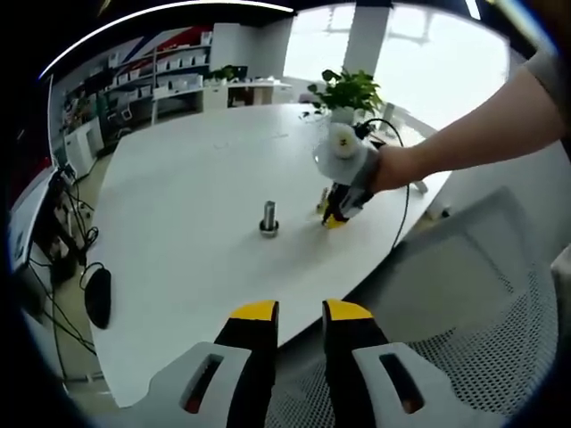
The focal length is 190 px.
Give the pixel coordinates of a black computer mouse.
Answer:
(98, 296)

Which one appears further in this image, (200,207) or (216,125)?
(216,125)

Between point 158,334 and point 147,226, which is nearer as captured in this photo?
point 158,334

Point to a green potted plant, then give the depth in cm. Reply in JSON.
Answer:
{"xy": [348, 89], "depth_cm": 79.3}

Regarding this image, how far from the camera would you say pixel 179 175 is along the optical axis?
0.43 m

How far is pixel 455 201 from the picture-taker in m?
1.70

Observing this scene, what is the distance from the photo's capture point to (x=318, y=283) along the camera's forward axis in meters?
0.28

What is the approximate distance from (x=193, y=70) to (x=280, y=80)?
7.304ft

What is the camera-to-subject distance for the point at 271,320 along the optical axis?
84 mm

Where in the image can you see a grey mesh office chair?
(473,294)

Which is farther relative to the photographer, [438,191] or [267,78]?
[267,78]

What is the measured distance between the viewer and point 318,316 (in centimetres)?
24.2

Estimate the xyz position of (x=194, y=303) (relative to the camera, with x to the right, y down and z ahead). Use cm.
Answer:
(-14.9, 12.3, 22.1)

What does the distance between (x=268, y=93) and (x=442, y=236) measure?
11.337 ft

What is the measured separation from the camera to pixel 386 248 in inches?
13.85

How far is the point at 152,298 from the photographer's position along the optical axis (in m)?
0.20

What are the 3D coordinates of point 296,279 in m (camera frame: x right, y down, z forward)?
(-0.003, 0.095, 0.280)

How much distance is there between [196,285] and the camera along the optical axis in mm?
241

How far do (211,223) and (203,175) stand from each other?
7.14 inches

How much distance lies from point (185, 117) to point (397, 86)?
2.69 m
